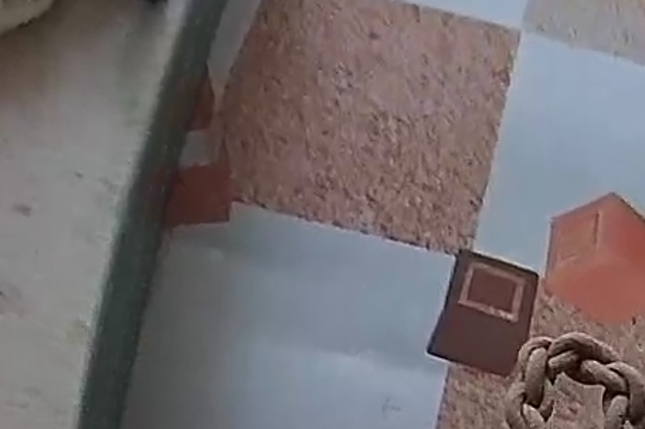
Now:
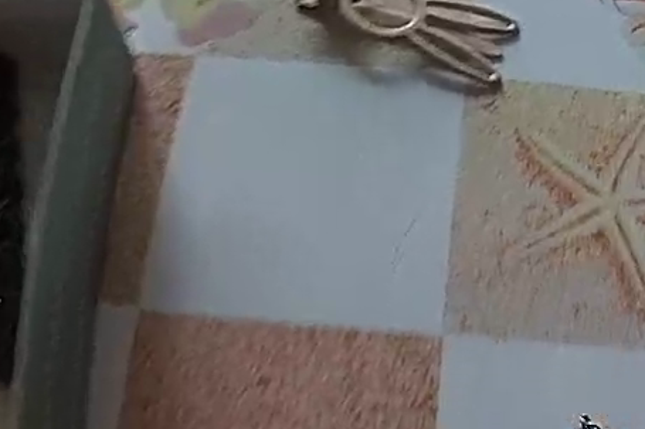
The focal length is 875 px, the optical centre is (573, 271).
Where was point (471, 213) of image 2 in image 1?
out of view
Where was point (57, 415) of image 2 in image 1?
[207, 11]
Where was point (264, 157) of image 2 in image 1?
out of view
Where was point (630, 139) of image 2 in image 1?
out of view
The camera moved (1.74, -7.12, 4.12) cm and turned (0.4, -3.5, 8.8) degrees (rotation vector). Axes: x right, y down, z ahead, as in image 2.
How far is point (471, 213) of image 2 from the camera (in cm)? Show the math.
Match in image 1: out of view, so can't triangulate
Depth ~ 18.8 cm
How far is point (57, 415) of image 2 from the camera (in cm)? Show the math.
Match in image 1: (207, 11)
Lens distortion: too large to triangulate
Depth ~ 14.1 cm
